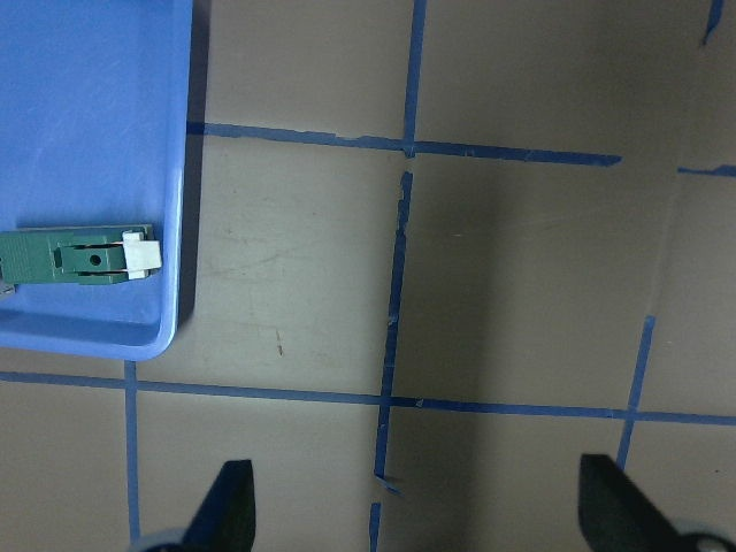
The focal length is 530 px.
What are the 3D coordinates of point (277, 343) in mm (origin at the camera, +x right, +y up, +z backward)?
(-87, -60, -495)

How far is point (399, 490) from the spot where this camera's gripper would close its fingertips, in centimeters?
40.4

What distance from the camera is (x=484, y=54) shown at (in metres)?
0.441

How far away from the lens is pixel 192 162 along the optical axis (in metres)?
0.455

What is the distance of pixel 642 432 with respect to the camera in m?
0.525

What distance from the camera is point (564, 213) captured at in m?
0.473

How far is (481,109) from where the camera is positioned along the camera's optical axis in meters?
0.451

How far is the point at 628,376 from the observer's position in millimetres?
511

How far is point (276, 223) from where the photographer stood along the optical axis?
0.469 meters

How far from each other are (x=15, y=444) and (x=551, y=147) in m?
0.571

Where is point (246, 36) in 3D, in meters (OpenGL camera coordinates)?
(-0.101, 0.197, -0.434)

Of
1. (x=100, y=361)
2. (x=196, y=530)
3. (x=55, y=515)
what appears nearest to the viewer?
(x=196, y=530)

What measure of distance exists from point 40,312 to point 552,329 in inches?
18.40

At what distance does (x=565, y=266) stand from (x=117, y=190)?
1.311 ft

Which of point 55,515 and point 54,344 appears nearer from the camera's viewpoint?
point 54,344

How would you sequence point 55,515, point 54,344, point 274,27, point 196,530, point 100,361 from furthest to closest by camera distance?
point 55,515, point 100,361, point 54,344, point 274,27, point 196,530

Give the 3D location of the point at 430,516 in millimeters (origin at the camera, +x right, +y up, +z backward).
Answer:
(60, -242, -541)

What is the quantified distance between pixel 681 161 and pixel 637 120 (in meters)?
0.055

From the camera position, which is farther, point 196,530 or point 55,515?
point 55,515

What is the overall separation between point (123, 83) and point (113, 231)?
0.123 m

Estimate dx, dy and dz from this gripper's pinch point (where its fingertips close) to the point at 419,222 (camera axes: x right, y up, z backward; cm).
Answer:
(3.0, 10.7, -31.2)

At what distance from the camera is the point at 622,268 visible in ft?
1.596

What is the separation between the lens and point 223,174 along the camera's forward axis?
0.458 metres

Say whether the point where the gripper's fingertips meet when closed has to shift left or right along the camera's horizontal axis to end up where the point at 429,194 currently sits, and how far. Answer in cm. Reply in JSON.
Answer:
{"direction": "right", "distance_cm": 3.9}

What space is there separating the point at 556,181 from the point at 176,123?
1.051ft

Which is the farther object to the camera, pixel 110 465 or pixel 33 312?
pixel 110 465

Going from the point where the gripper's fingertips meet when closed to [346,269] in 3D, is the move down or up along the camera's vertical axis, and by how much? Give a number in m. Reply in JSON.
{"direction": "up", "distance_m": 0.065}
